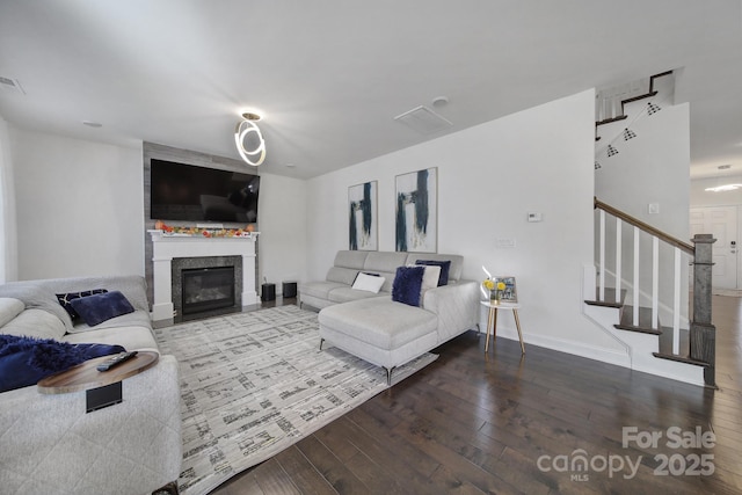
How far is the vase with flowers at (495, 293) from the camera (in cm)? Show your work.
Edge pixels: (494, 278), (494, 304)
Actual span across the view ~ 27.6 cm
Span in pixels = 304 - 278 = 26 px
Focal length ~ 260 px
Depth = focal length * actual span / span in pixels = 260 * 27.6 / 26 = 276.0 cm
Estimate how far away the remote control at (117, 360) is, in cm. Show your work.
Edge pixels: (97, 370), (136, 350)
Actual span across the view ~ 18.8 cm
Span in pixels = sqrt((136 - 97)**2 + (370 - 350)**2) = 44 px
Depth = focal length * actual span / span in pixels = 260 * 18.8 / 44 = 111.1 cm
